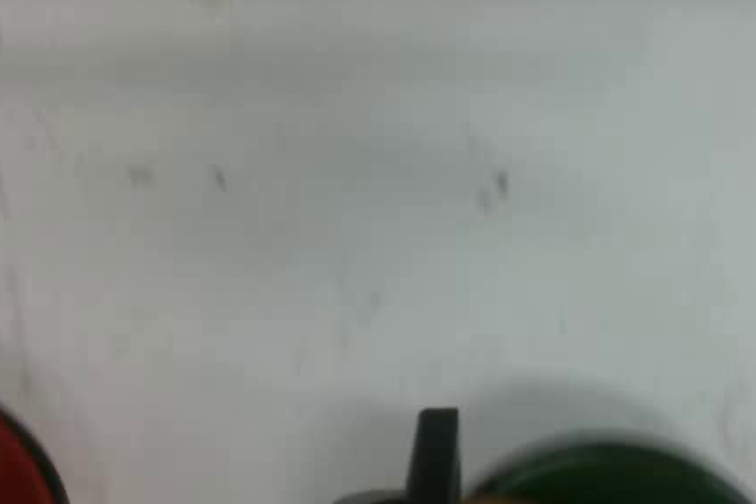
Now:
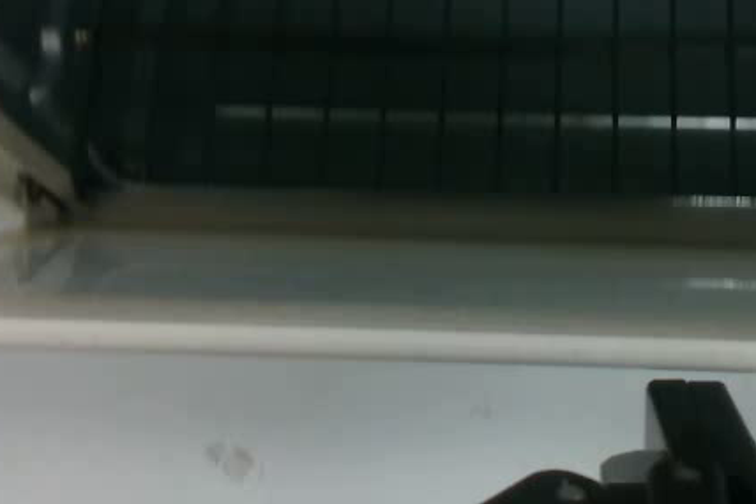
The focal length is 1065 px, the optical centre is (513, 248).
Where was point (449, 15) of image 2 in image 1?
out of view
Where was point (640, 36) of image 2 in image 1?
out of view
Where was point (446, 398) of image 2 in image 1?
out of view
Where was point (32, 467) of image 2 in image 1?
out of view
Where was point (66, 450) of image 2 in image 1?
out of view
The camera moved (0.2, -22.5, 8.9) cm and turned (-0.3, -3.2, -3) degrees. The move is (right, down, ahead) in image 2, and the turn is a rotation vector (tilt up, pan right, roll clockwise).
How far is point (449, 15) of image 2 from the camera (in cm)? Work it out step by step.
Match in image 1: out of view, so can't triangulate
Depth ≈ 47.7 cm
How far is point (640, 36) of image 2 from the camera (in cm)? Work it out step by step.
Match in image 1: out of view, so can't triangulate
Depth ≈ 47.1 cm
